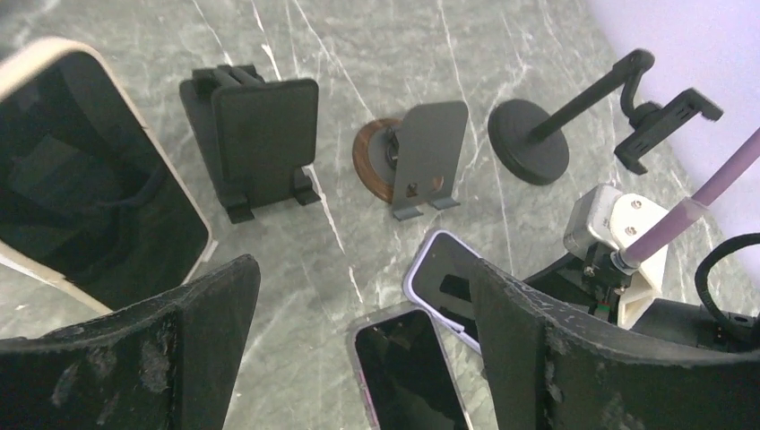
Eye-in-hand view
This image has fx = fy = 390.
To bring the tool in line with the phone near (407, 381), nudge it right.
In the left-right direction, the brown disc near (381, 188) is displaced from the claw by 0.7 cm right.
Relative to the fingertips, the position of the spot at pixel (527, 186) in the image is higher.
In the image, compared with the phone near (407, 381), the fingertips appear higher.
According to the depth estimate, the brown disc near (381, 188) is 35.0 cm from the camera.
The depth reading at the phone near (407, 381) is 29.2 cm.
